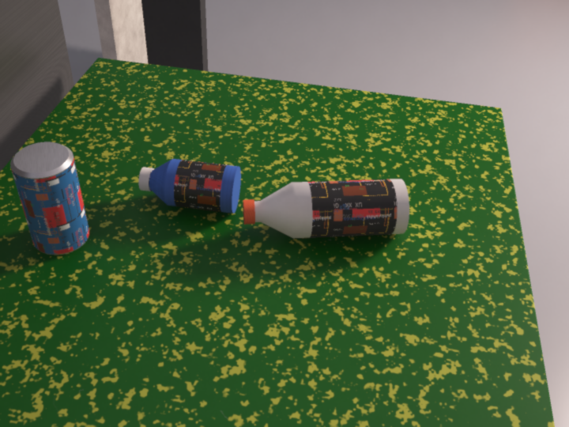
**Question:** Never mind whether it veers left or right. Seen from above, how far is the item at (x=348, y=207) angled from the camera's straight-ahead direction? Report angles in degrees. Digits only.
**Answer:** 82

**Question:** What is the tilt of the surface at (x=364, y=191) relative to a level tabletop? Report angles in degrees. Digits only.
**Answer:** 15

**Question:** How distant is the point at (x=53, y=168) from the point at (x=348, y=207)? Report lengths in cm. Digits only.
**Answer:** 33.6

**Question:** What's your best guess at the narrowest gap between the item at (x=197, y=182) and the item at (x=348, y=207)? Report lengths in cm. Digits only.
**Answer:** 1.4

